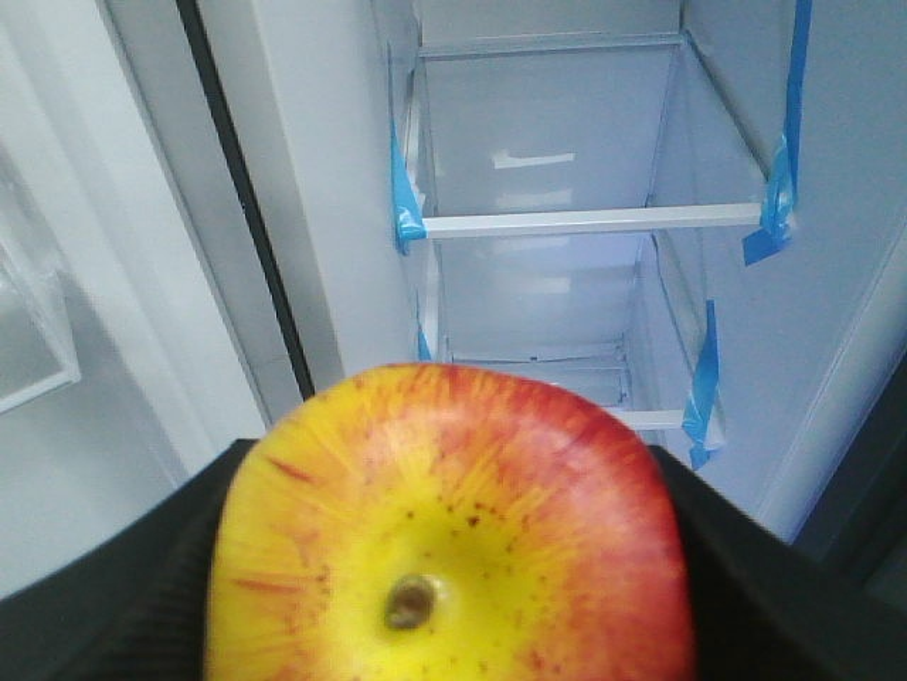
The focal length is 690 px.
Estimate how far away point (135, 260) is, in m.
0.202
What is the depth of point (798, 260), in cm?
46.5
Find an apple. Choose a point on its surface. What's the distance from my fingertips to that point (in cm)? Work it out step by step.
Where the fingertips would meet: pixel (453, 491), depth ≈ 12.0 cm
Apple: pixel (455, 512), depth ≈ 8.3 cm
Ahead = object depth - fingertip depth = 8.3 - 12.0 = -3.7 cm
Right of the fingertips ≈ 0.0 cm
Down from the fingertips ≈ -0.7 cm
Total distance = √(ahead² + right² + down²) = √((-3.7)² + 0.0² + (-0.7)²) = 3.8 cm
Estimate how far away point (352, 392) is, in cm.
9.3
